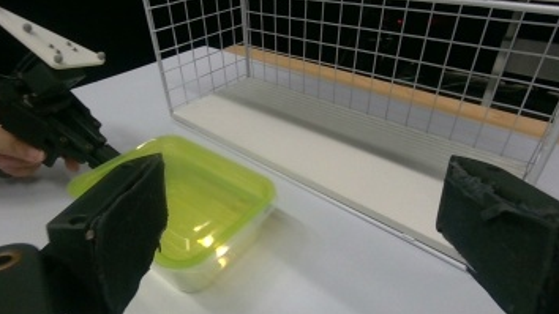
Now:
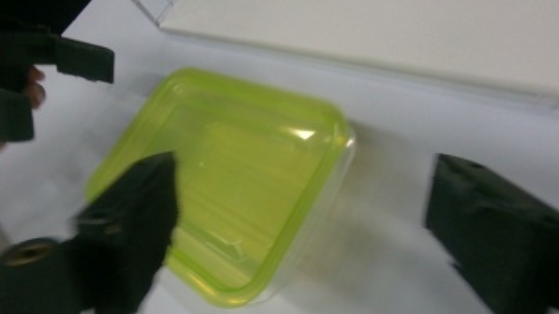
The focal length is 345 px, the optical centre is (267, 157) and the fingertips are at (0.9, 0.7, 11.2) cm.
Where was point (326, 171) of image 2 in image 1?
[254, 212]
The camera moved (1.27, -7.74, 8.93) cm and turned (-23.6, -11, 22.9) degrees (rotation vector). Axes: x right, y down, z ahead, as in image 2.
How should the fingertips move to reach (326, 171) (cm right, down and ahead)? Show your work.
In image 1: (254, 212)
Lens distortion: small
With the camera's turn undone = (254, 212) rotated by (23.6, 11, -22.9) degrees = (314, 58)
Parallax in y = 58 - 171 = -113 px
Pixels from centre = 58 - 157 = -99 px
Depth = (focal length × move down - pixels from centre × move ahead) / parallax = (345 × (-7.74) - (-99) × 8.93) / (-113) = (-2670.3 - (-884.07)) / (-113) = -1786.23 / (-113) = 15.8 cm
Right of the camera = (x - centre x) × depth / focal length = (326 - 267) × 15.8 / 345 = 2.7 cm
Down from the camera = (y - centre y) × depth / focal length = (171 - 157) × 15.8 / 345 = 0.6 cm
From the fingertips = (right, down, depth) - fingertips = (2.7, 0.6, 15.8) - (0.9, 0.7, 11.2) = (1.8, -0.1, 4.6) cm
Between the fingers? no
